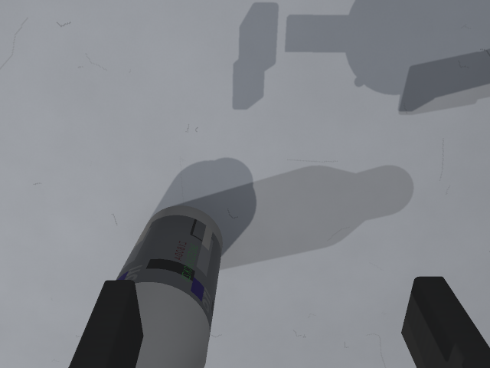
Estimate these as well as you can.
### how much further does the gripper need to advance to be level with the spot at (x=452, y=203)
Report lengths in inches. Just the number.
5.2

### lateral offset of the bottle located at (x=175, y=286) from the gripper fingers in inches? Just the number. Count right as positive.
-1.6

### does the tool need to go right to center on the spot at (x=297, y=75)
yes

